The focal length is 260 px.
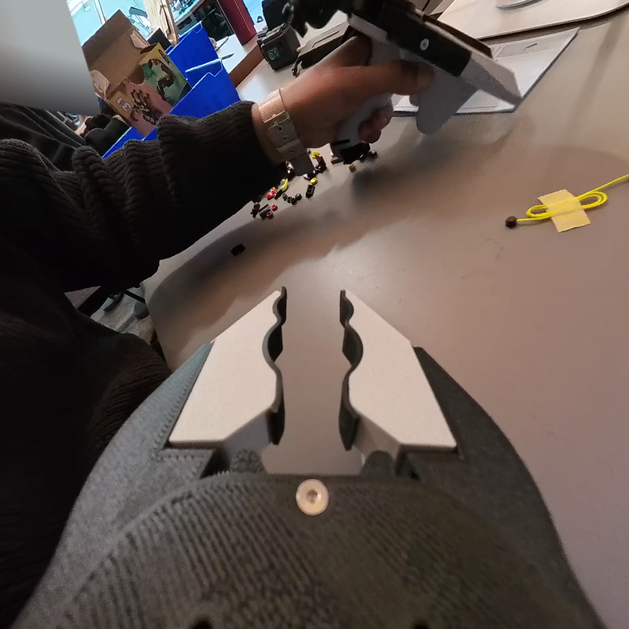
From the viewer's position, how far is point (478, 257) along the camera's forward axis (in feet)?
0.616

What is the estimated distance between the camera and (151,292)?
394mm

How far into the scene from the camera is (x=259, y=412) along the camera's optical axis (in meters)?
0.069

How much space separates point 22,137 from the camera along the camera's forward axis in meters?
0.775

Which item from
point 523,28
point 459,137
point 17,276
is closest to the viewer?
point 17,276

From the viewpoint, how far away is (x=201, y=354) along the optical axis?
0.088 meters

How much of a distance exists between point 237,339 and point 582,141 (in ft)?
0.906

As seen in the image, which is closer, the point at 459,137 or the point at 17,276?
the point at 17,276

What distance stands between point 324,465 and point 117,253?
0.266 meters

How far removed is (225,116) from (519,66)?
284 mm

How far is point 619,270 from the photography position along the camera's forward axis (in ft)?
0.480

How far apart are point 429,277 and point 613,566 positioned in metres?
0.161

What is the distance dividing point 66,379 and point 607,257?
382 millimetres

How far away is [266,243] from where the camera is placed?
31.7 centimetres

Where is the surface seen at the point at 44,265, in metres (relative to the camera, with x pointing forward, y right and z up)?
(0.234, -0.240, 0.043)

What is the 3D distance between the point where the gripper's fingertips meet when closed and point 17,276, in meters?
0.249

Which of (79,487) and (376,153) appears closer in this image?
(79,487)

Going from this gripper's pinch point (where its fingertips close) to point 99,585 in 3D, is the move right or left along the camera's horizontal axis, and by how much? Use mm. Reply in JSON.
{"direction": "left", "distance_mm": 32}

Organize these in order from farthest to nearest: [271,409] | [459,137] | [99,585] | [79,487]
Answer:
1. [459,137]
2. [79,487]
3. [271,409]
4. [99,585]

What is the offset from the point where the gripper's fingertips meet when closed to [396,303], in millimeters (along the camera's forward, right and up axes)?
(48, 62, -6)

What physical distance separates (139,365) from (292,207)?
9.53 inches

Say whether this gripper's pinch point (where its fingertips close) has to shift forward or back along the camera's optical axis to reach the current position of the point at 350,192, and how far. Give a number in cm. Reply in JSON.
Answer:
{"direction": "forward", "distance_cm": 13.6}

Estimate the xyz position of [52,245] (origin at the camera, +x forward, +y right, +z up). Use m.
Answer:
(0.231, -0.229, 0.060)

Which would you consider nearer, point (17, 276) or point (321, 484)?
point (321, 484)

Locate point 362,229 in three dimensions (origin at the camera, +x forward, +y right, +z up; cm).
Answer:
(25.4, 4.6, 8.1)

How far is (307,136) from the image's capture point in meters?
0.256

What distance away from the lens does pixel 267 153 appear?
0.263 m
